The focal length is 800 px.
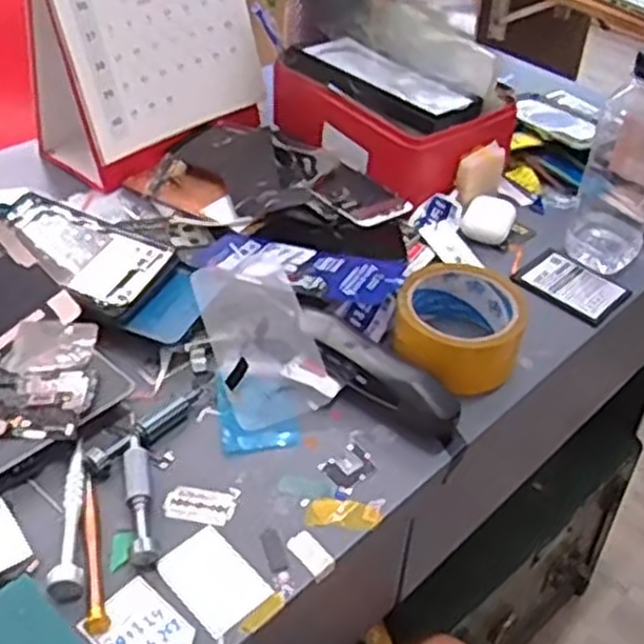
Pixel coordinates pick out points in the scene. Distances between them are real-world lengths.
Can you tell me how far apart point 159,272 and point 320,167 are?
20.4 centimetres

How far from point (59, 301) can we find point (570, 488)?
0.69 metres

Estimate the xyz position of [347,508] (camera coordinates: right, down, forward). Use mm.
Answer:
(17, 116, 503)

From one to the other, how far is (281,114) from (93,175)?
0.643 feet

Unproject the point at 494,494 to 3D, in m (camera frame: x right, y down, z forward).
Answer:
(0.183, 0.182, 0.847)

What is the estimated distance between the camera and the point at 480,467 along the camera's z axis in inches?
33.87

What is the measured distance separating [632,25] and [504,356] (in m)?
0.94

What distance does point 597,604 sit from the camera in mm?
1247

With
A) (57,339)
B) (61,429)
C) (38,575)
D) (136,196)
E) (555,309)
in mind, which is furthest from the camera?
(136,196)

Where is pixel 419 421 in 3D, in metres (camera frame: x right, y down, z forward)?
(0.067, 0.067, 0.545)

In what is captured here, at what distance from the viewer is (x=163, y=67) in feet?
2.47

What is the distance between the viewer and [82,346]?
579 mm

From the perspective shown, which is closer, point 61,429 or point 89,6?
point 61,429

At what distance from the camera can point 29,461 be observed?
519 millimetres

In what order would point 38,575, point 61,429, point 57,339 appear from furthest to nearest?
point 57,339 > point 61,429 > point 38,575

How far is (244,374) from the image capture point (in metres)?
0.57

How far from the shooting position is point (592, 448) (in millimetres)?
1053

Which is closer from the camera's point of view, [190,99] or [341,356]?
[341,356]

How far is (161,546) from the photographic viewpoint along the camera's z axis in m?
0.48

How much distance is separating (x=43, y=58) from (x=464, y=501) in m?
0.59

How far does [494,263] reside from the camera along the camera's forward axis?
705mm

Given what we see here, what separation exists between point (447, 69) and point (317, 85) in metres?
0.15

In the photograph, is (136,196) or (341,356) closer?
(341,356)
